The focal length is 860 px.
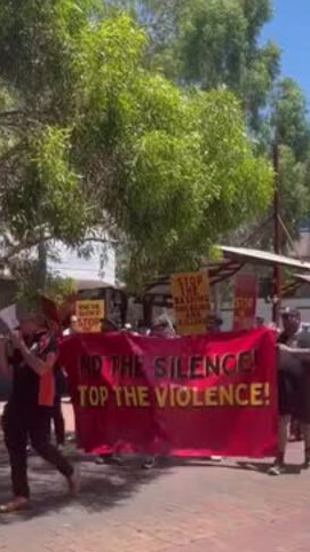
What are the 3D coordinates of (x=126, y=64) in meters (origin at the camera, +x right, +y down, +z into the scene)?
(-0.25, -1.87, 7.74)

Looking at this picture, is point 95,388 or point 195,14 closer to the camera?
point 95,388

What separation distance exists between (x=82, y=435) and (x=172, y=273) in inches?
91.7

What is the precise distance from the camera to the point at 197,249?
376 inches

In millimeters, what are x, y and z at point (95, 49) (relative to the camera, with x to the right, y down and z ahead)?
(-513, -1949, 7540)

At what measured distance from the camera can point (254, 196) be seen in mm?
9778

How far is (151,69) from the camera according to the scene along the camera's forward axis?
965cm

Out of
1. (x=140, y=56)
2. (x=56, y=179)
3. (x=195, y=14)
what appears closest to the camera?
(x=56, y=179)

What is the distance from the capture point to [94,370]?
9440 mm

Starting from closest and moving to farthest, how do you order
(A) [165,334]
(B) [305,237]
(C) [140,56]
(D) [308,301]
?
(C) [140,56], (A) [165,334], (D) [308,301], (B) [305,237]

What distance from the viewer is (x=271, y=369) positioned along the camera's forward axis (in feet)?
28.4

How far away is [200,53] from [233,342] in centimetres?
2248

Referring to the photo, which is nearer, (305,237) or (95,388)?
(95,388)

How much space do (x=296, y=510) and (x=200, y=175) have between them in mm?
3280

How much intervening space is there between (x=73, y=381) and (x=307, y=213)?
2487cm

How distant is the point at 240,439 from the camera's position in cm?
874

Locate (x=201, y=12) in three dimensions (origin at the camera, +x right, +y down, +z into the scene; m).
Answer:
(1.61, -8.99, 29.83)

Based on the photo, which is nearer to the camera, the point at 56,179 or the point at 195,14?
the point at 56,179

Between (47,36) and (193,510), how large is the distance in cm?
420

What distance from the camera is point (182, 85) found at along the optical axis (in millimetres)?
29078

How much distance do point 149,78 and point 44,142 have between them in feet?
5.33

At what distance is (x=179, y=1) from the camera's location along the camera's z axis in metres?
30.4

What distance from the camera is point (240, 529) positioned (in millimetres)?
6647
